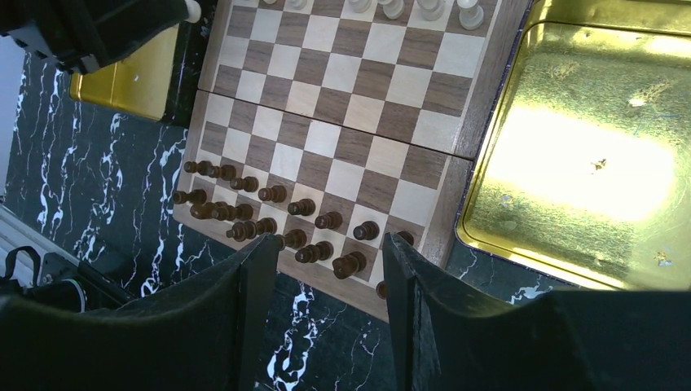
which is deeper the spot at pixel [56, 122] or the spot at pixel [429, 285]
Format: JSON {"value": "spot at pixel [56, 122]"}
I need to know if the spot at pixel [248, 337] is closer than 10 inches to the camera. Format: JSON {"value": true}
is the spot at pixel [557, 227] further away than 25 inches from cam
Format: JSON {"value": false}
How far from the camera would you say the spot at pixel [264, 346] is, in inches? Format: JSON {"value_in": 14.6}
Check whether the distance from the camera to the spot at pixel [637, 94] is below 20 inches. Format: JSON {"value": true}
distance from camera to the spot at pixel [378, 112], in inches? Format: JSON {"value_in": 11.3}
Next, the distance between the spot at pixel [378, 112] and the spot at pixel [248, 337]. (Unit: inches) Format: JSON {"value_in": 8.7}
